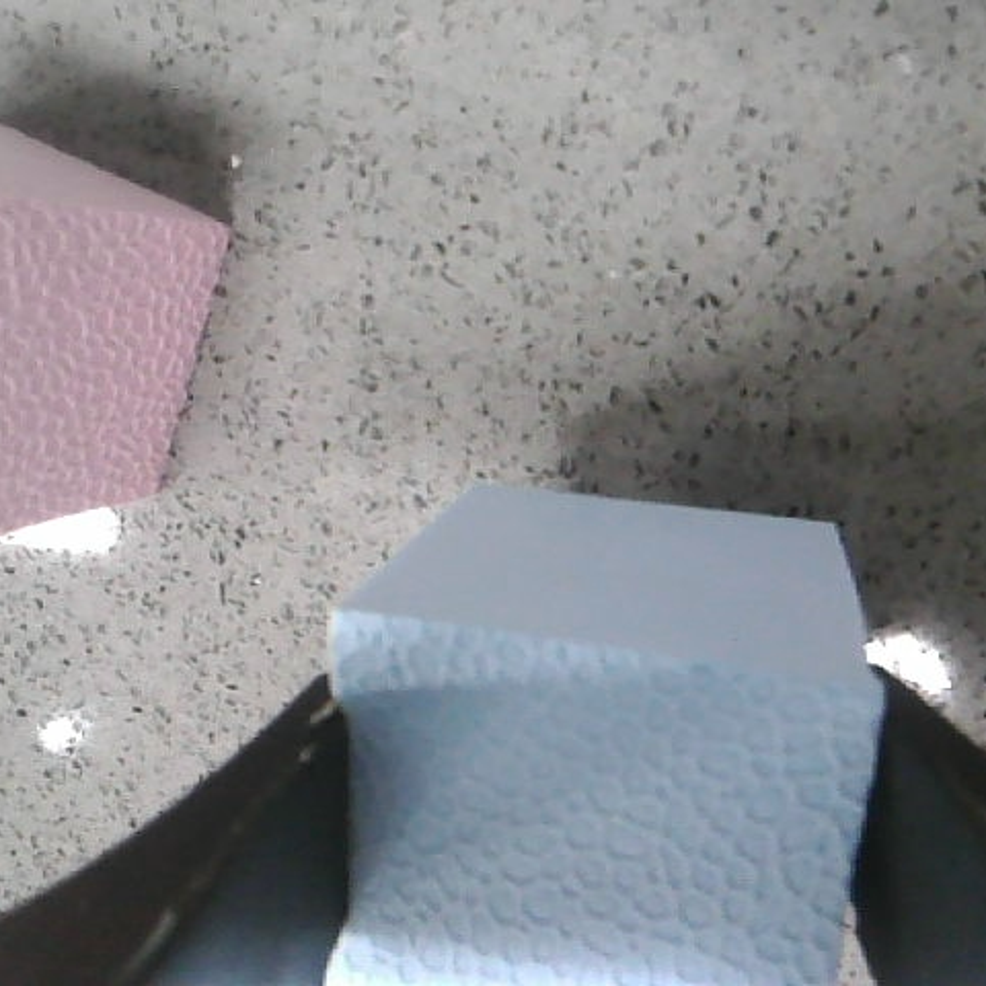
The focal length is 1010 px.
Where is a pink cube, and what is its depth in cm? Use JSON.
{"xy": [83, 276], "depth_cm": 16.9}
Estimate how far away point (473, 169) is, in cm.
18.6
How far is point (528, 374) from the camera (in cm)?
18.9
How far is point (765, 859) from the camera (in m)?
0.109
